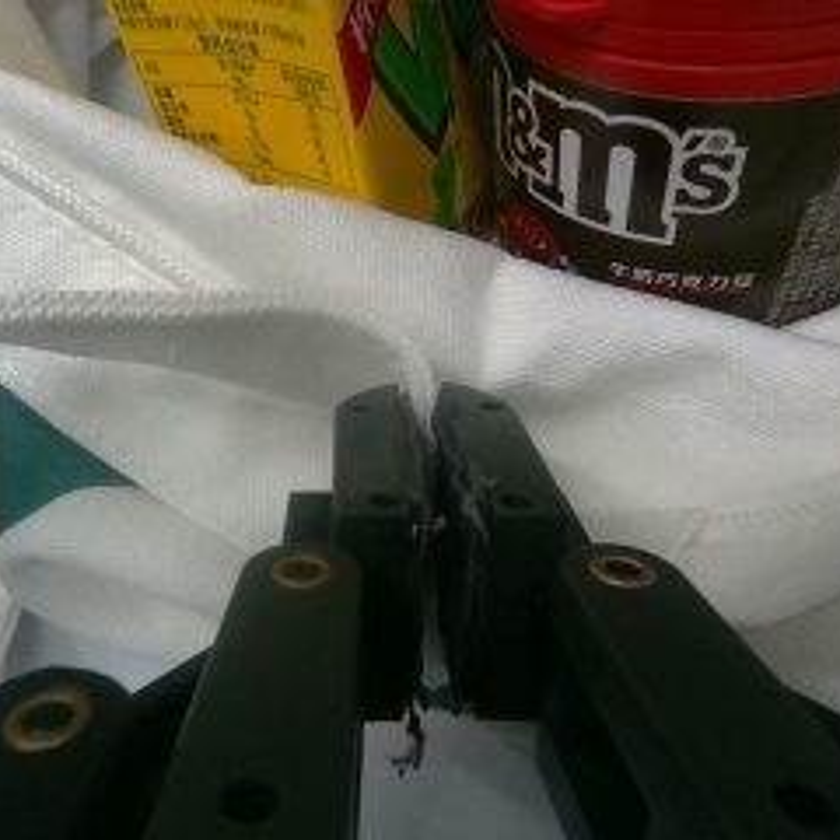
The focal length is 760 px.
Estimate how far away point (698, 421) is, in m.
0.095
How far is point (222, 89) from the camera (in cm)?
10.6
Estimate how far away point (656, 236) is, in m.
0.106
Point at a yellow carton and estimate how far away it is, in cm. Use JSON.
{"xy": [309, 85], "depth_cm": 10.6}
